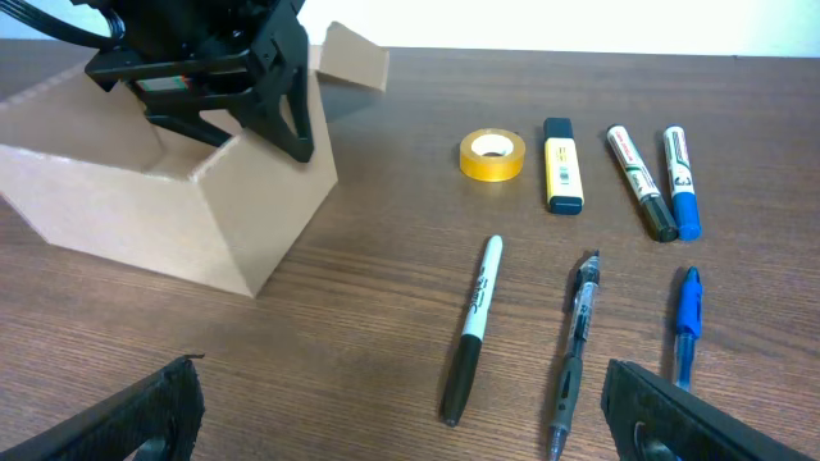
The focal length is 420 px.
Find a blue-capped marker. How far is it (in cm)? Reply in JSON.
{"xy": [684, 200], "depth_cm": 30.1}
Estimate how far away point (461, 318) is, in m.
0.26
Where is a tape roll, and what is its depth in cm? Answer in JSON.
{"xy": [493, 147], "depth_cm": 36.3}
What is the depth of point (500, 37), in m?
0.55
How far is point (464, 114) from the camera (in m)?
0.43
